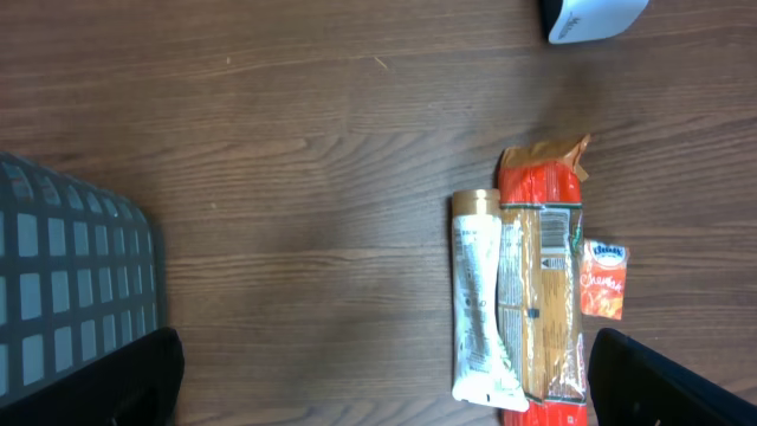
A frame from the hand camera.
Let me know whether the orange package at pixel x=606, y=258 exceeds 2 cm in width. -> yes
